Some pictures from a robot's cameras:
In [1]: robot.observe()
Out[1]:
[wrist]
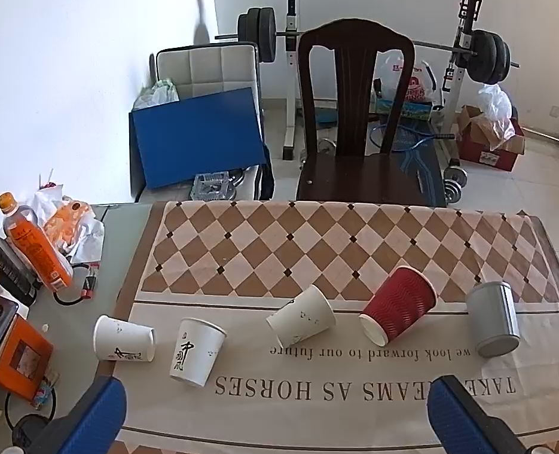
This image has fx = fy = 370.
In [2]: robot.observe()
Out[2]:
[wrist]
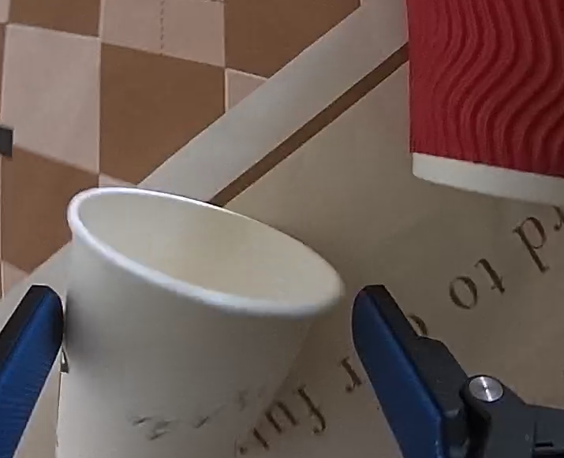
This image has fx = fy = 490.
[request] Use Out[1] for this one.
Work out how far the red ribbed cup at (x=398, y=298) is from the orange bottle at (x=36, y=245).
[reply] 628 millimetres
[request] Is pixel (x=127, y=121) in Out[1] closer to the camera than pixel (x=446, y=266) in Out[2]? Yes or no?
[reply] no
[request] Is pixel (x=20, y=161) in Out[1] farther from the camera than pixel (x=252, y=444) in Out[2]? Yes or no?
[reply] yes
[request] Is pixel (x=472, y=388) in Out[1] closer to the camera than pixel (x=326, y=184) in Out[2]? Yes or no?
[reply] no
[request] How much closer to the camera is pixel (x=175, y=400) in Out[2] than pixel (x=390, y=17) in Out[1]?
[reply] 1972 millimetres
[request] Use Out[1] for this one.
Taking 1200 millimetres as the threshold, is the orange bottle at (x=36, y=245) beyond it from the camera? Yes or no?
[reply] no
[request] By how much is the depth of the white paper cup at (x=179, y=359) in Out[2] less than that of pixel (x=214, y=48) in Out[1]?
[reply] 1198 millimetres
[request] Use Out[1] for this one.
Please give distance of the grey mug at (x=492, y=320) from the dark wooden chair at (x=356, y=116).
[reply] 1050 millimetres
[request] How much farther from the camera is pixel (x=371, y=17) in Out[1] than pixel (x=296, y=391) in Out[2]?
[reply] 1929 millimetres
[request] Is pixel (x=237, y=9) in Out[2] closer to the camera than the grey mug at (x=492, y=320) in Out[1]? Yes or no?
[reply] yes
